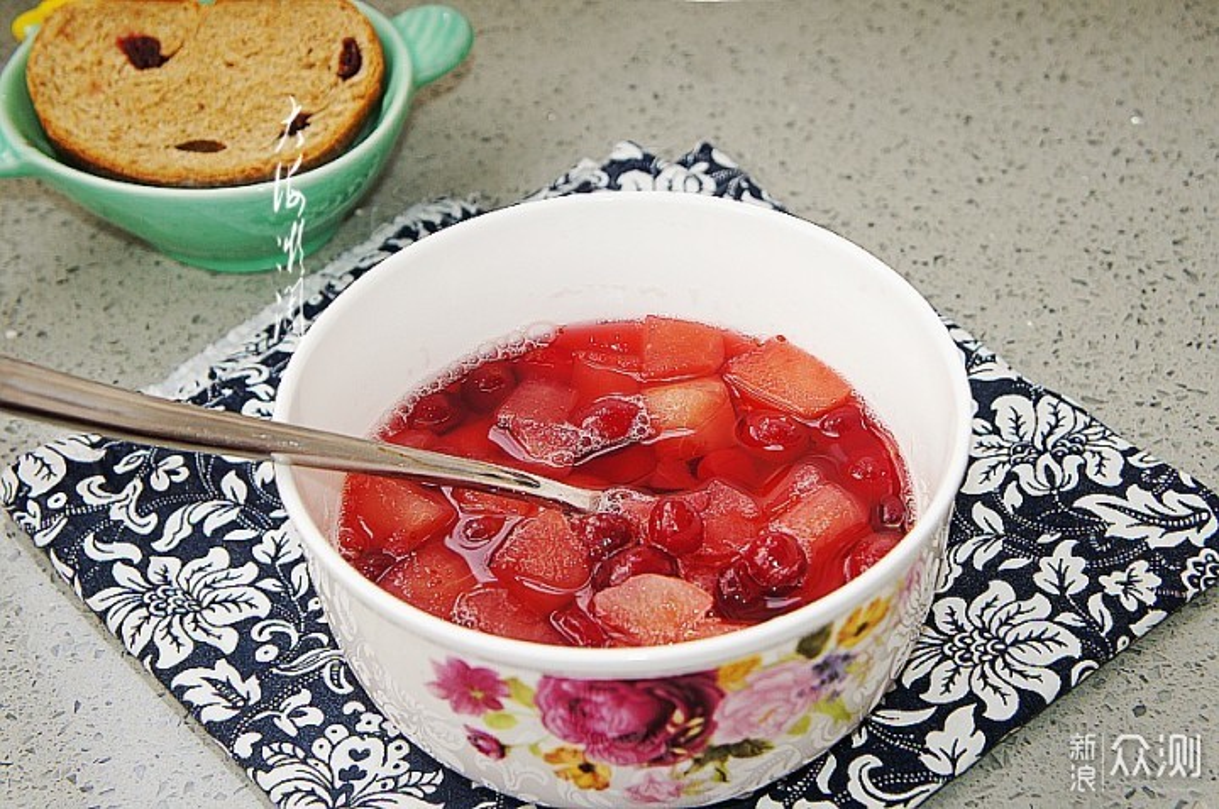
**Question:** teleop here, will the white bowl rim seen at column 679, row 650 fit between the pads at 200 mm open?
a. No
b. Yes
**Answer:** b. Yes

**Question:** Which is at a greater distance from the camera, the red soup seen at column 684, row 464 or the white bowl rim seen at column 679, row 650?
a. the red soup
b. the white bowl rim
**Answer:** a. the red soup

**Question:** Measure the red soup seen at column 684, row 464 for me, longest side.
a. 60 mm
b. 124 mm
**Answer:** b. 124 mm

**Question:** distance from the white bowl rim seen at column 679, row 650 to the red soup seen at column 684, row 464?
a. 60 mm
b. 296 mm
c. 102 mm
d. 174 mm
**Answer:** c. 102 mm

